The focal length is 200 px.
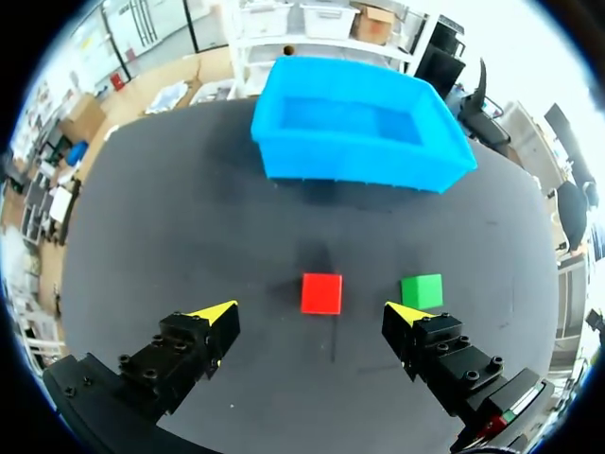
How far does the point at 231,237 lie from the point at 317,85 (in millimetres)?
235

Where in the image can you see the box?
(359,131)

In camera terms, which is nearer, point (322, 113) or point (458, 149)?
point (458, 149)

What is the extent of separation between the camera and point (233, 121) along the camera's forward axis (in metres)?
0.232

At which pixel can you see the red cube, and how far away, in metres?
(321, 293), 0.145 metres

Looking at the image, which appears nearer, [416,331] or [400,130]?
[416,331]

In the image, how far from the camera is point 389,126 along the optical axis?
0.246 metres

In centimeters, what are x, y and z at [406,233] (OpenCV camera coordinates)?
(10.1, 0.2, 19.6)

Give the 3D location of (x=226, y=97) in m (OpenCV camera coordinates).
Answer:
(-0.582, -0.919, 1.056)

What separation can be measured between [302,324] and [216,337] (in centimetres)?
9.9

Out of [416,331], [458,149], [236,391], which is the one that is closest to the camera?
[416,331]

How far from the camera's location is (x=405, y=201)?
209 mm

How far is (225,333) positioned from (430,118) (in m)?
0.328

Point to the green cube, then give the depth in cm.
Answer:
[422,291], 15.0 cm

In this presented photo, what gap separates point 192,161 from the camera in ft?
0.674

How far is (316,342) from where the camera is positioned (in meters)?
0.157

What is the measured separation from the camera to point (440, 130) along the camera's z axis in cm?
19.7

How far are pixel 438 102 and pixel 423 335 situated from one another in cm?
28.5

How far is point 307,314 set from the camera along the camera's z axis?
0.165m

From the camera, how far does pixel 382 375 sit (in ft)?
0.487
